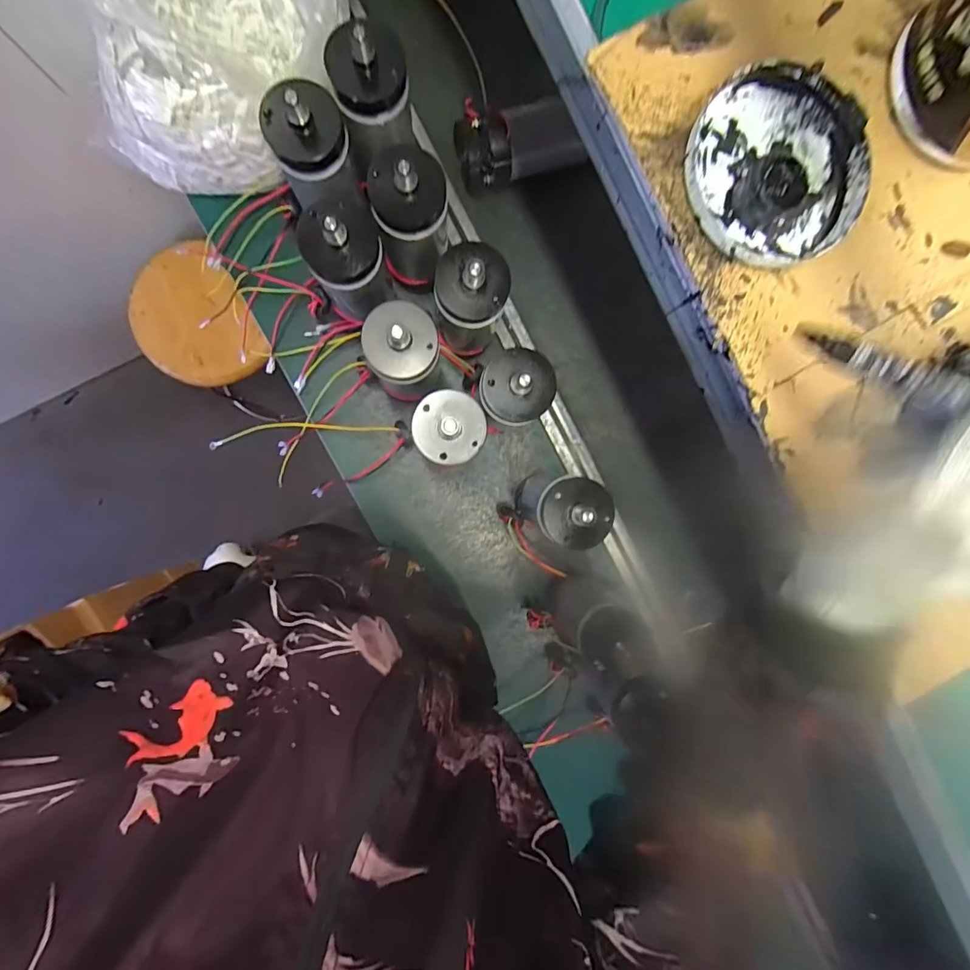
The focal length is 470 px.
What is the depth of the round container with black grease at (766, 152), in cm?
29.8
